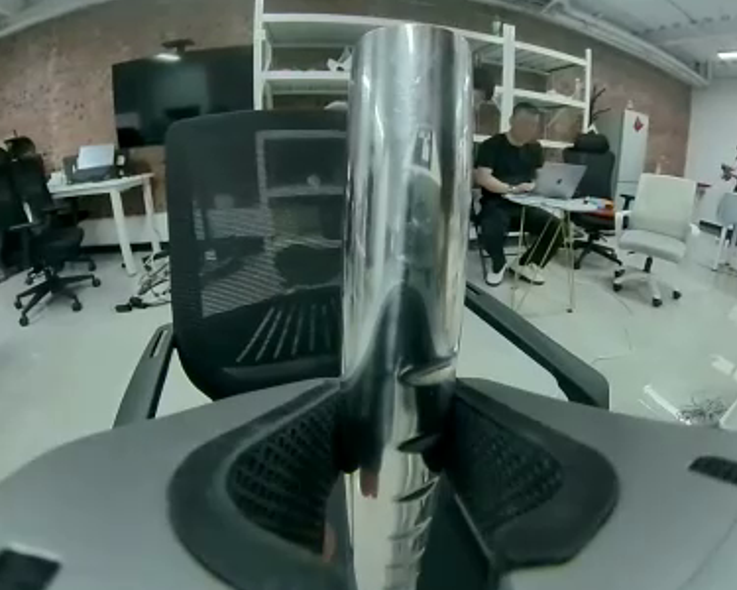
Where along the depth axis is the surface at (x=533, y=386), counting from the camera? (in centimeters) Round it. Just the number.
119
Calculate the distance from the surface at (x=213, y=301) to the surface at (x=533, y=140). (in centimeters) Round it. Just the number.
218
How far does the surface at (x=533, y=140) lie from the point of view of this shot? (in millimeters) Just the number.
1729
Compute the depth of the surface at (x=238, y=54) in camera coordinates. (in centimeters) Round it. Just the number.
175
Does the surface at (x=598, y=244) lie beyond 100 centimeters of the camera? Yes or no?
yes
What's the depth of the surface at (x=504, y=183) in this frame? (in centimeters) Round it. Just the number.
176
